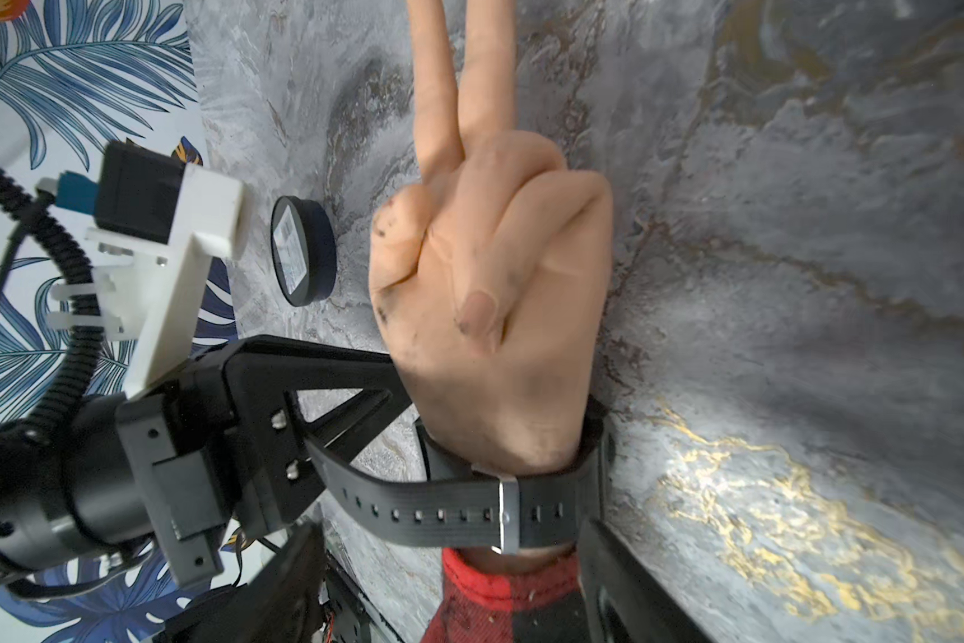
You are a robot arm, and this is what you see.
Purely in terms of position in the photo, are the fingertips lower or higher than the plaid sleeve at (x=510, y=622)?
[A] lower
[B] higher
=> B
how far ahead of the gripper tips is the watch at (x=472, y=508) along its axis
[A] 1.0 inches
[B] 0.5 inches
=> B
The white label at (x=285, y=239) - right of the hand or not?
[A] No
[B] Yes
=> A
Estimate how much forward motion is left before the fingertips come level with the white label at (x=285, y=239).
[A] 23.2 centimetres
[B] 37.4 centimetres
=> A
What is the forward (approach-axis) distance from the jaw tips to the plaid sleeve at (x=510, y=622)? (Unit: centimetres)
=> 1.3 centimetres
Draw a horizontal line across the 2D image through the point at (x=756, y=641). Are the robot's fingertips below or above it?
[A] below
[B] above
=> B
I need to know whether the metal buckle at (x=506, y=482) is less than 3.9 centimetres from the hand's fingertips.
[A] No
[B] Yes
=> B
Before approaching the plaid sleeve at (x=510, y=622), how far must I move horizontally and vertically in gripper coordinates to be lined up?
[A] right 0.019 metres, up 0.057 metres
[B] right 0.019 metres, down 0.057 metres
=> B
